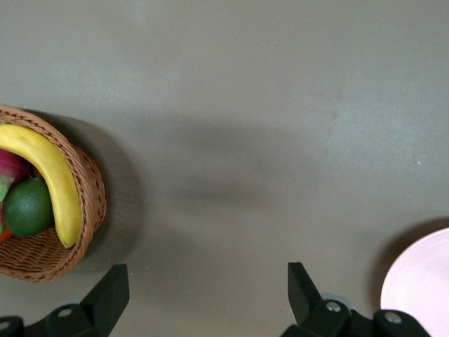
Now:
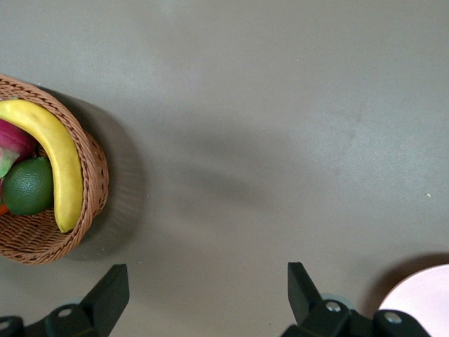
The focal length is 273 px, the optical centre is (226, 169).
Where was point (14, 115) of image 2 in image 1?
[3, 140]
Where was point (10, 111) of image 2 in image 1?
[0, 137]
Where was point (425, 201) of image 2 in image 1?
[416, 169]
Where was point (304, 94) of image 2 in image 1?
[283, 80]
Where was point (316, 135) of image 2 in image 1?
[300, 119]
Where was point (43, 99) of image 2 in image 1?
[29, 120]
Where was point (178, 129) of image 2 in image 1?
[165, 132]
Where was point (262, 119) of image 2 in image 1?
[245, 111]
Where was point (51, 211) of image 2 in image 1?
[53, 229]
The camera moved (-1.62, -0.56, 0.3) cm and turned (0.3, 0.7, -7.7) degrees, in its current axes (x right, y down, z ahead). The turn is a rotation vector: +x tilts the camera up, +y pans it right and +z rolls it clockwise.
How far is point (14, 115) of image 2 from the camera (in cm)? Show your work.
Match in image 1: (3, 140)
Lens distortion: small
Corrected for the turn = (3, 140) rotated by (-0.3, -0.7, 7.7) degrees = (3, 111)
Shift in x = 3 - 14 = -11 px
Pixels from centre = 3 - 226 = -223 px
Depth = (focal length × move right - pixels from centre × move ahead) / shift = (273 × (-1.62) - (-223) × 0.3) / (-11) = (-442.26 - (-66.9)) / (-11) = -375.36 / (-11) = 34.1 cm
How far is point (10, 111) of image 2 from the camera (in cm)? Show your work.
Match in image 1: (0, 137)
Lens distortion: small
Corrected for the turn = (0, 137) rotated by (-0.3, -0.7, 7.7) degrees = (1, 108)
Shift in x = 1 - 10 = -9 px, too small to triangulate
Depth ≈ 33.6 cm
